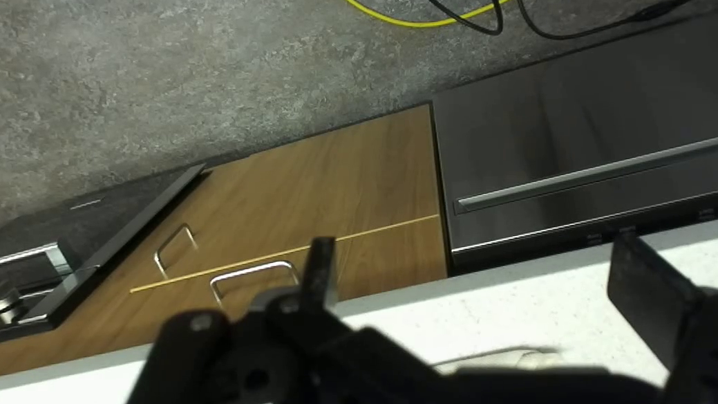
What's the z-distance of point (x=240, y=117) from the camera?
53.8 in
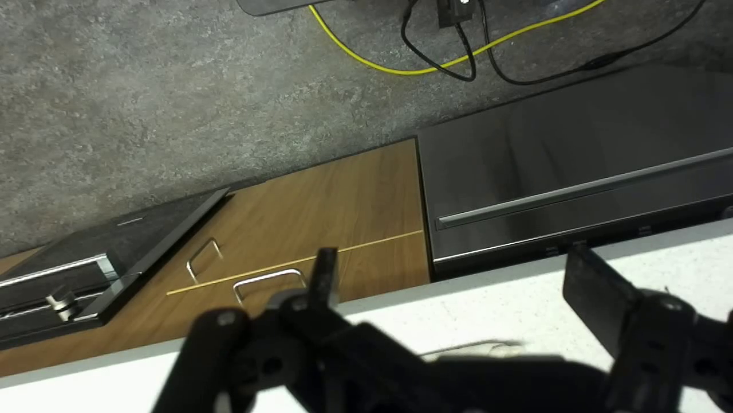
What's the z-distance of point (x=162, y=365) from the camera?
20.7 in
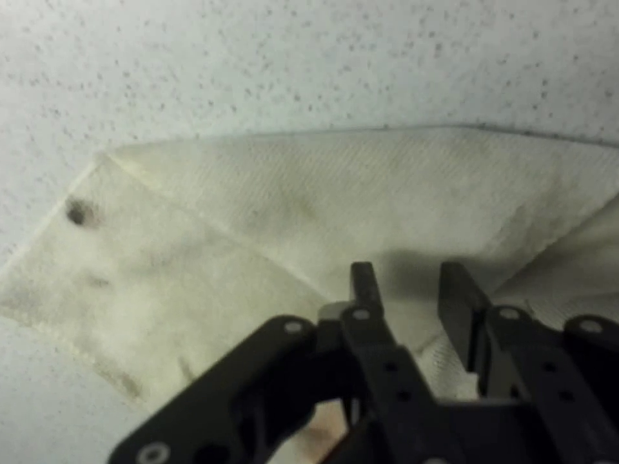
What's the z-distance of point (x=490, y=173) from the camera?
6.8 in
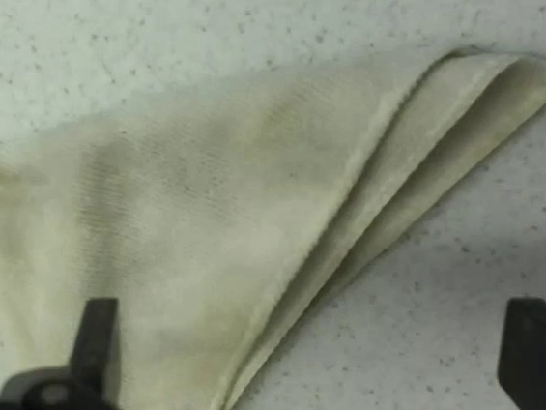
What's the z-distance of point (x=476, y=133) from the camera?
9.3 in
